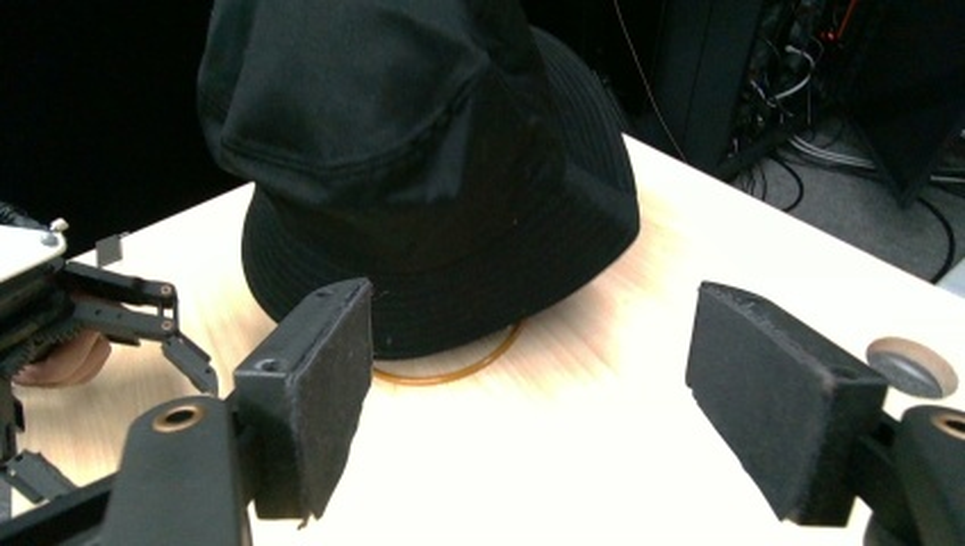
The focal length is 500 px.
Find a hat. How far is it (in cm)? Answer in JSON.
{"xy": [422, 160], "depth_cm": 21.8}
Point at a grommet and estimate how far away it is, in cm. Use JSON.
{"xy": [906, 367], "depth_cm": 31.6}
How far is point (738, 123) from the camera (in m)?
1.392
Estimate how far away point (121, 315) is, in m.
0.277
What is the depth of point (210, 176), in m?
1.126
